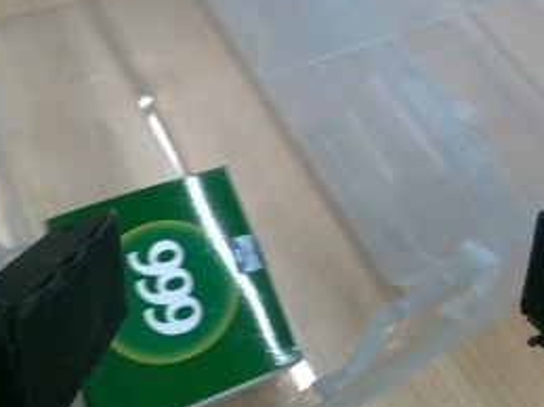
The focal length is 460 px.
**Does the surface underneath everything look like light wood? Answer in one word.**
Yes

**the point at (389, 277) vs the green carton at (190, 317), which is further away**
The point at (389, 277)

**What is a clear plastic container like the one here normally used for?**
Storing and holding things

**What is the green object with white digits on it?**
It is a small packaging box.

